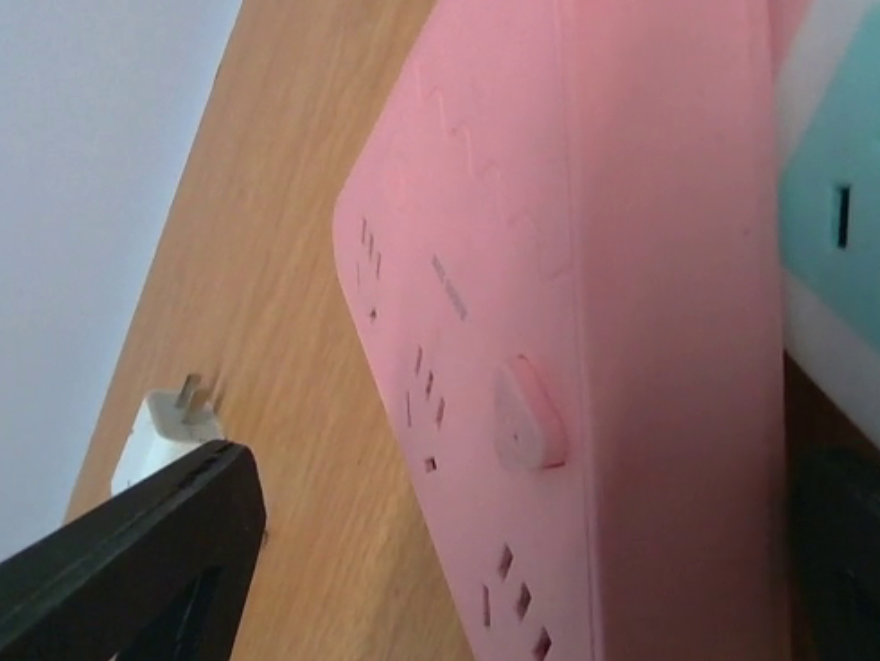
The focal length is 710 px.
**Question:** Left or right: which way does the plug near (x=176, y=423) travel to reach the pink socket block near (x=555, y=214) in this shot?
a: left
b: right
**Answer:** b

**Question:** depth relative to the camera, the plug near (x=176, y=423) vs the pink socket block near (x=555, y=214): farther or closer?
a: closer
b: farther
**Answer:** b

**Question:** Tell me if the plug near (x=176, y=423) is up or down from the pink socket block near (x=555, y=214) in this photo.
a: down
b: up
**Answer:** a

